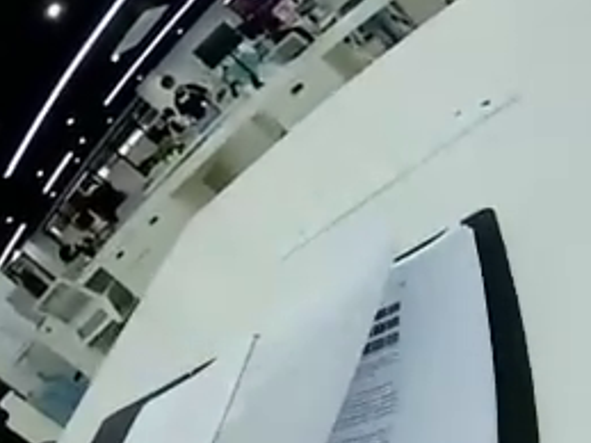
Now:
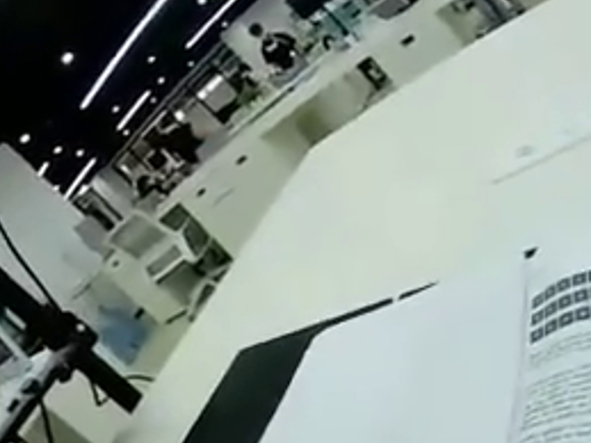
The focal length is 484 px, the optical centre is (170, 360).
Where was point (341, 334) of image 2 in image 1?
[158, 404]
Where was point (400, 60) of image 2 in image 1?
[288, 111]
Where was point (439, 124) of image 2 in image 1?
[269, 200]
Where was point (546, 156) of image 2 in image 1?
[315, 236]
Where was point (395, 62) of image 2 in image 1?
[284, 113]
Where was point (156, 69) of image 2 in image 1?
[76, 130]
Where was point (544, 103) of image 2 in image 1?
[338, 177]
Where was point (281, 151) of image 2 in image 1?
[189, 207]
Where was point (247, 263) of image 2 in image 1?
[126, 339]
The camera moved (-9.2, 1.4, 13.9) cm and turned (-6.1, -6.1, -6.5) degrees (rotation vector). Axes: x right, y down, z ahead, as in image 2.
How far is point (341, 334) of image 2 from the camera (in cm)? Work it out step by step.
Match in image 1: (158, 404)
Lens distortion: too large to triangulate
Depth by eye ~ 34.3 cm
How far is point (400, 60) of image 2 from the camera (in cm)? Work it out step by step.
Match in image 1: (288, 111)
Lens distortion: too large to triangulate
Depth by eye ~ 166.5 cm
